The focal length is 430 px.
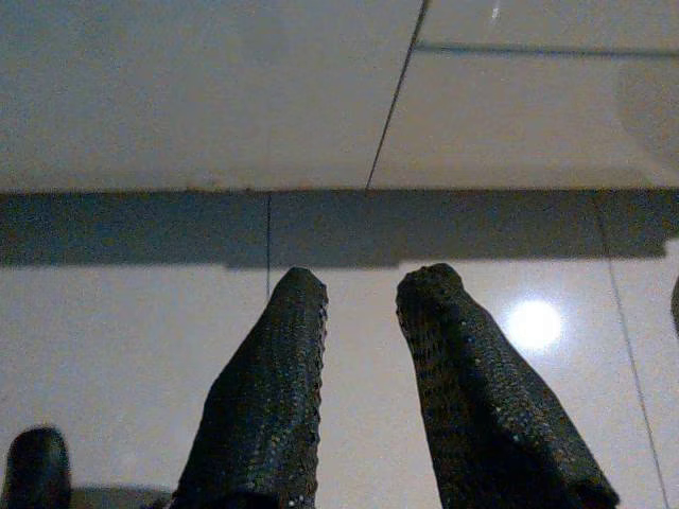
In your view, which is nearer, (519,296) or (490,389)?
(490,389)

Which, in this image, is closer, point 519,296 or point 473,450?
point 473,450

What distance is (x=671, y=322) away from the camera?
705mm

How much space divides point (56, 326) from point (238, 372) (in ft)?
2.283

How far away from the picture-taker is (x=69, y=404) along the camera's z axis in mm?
594

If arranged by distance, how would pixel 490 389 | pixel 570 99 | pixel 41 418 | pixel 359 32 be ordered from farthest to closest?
pixel 41 418 > pixel 570 99 > pixel 359 32 > pixel 490 389

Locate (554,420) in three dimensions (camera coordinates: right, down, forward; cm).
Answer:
(3.0, 2.4, 6.0)

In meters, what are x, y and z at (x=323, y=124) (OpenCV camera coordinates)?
(-0.021, -0.148, 0.506)

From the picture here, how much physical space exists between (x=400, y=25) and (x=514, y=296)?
487 mm

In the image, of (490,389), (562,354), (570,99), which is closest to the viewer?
(490,389)

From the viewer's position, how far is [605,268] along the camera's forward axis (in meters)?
0.727

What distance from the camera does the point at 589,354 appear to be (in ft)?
2.229

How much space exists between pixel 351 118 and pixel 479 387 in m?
0.468

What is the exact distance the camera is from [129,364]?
0.615 metres

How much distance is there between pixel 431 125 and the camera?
520 mm

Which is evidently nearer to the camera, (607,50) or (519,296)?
(607,50)

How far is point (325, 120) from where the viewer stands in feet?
1.638

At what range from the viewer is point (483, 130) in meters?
0.537

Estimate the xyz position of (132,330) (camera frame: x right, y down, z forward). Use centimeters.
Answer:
(-30.9, 12.0, 63.0)

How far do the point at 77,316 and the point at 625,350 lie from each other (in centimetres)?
85.3

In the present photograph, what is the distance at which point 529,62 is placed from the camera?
42.7 cm

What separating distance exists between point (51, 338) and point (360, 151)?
1.709ft

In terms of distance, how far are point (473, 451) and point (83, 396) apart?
0.682 m
